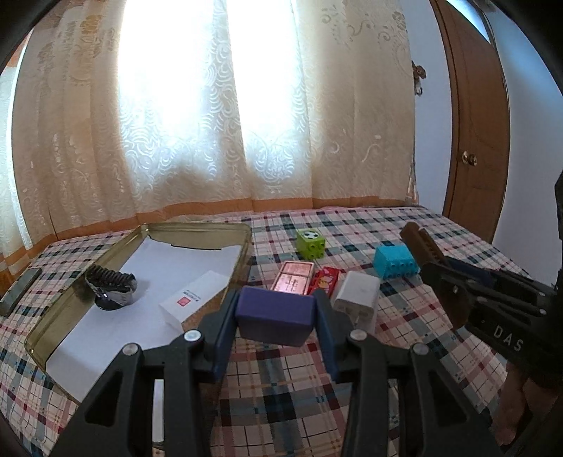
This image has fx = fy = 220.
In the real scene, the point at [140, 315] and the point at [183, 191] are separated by 13.1 in, point to point.
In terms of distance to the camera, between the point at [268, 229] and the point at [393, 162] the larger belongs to the point at [393, 162].
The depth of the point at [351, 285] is 7.5 in.
